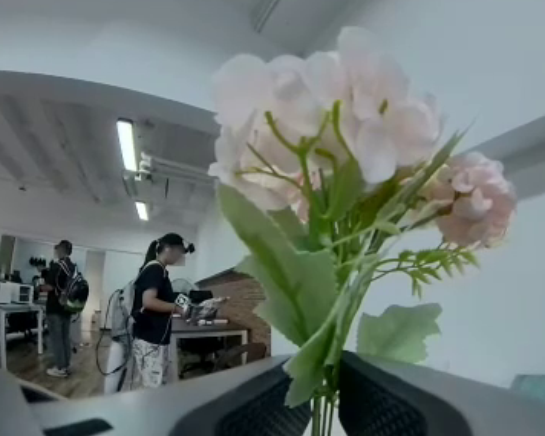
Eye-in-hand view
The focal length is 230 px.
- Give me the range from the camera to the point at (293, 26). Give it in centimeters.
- Close to 167.4 cm.
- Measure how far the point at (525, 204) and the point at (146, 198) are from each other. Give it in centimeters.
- I get 506.2 cm.
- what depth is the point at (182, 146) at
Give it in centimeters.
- About 343.0 cm from the camera.
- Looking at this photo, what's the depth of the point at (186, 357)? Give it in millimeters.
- Looks like 2845 mm.
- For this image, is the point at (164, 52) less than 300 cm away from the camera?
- yes
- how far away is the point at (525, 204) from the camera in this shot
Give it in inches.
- The point at (525, 204) sits about 17.1 in away.
